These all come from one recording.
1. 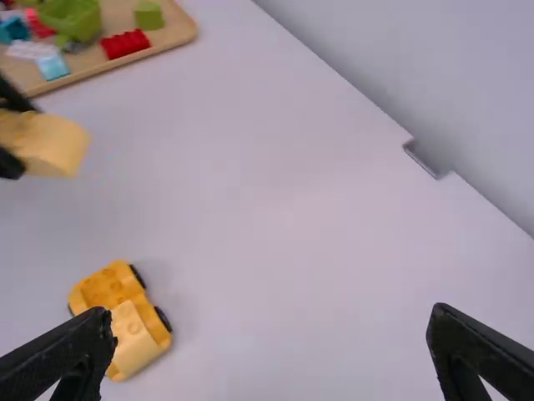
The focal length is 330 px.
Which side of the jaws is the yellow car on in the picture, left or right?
Left.
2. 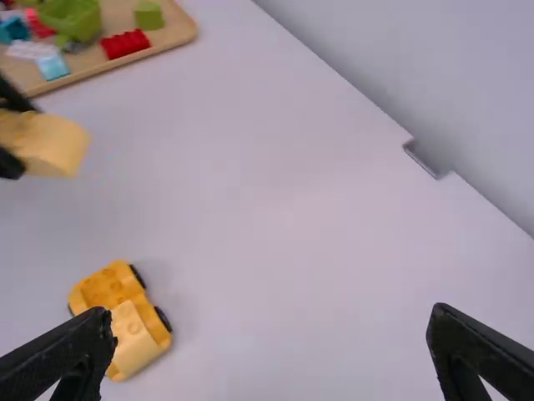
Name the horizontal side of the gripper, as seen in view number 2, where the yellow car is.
Left.
